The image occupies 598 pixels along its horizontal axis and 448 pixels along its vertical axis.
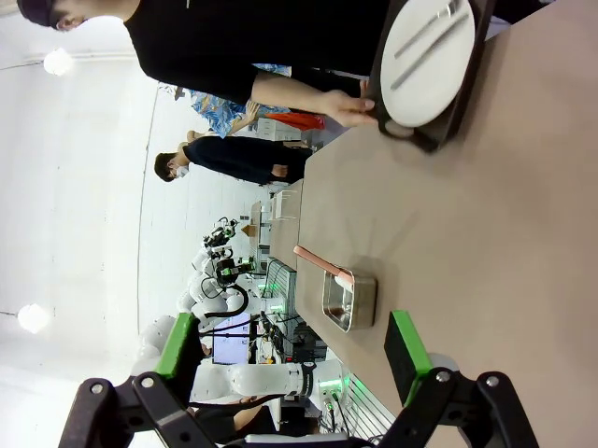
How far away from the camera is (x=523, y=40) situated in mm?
307

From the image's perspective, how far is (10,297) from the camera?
3.297m

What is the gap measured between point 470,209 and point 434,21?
1.076 ft

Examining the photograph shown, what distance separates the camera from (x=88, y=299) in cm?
367.1

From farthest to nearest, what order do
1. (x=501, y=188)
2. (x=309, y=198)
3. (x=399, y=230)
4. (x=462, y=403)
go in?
(x=309, y=198) > (x=399, y=230) > (x=501, y=188) > (x=462, y=403)

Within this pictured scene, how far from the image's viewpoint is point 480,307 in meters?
0.382

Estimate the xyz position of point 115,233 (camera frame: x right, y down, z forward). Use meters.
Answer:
(-2.290, 0.046, 3.770)

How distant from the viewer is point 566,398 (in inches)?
8.99

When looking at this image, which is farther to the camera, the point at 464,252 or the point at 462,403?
the point at 464,252

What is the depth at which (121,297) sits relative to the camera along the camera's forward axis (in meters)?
3.815

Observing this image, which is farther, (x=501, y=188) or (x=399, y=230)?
(x=399, y=230)

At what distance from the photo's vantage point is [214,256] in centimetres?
125.4

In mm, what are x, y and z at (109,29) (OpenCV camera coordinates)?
(-2507, -2639, 3393)

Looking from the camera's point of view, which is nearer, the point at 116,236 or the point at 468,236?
the point at 468,236

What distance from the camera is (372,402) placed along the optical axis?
2.959 feet

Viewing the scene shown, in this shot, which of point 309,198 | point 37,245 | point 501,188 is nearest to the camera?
point 501,188

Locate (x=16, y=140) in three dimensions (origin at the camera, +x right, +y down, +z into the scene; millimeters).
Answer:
(-3812, -1203, 3273)

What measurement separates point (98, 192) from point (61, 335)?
6.501ft

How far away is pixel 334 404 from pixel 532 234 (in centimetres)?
98.0

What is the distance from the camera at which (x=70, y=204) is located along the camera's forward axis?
3.572 meters

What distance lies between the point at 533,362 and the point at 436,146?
34.9 cm

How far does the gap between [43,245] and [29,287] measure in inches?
24.61

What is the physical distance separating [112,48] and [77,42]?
1.815 ft
